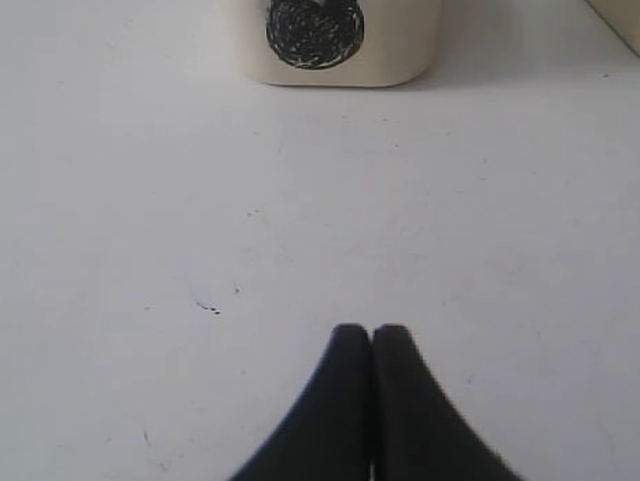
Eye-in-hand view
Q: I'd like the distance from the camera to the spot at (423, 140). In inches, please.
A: About 17.2 inches.
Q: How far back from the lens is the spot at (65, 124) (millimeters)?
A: Looks like 472 millimeters.
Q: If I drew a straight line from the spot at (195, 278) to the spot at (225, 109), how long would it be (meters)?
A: The distance is about 0.169 meters.
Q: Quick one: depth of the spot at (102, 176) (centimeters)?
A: Depth: 42.4 centimeters.
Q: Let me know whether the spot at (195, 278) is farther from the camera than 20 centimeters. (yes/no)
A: yes
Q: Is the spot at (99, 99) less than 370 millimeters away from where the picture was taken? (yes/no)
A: no
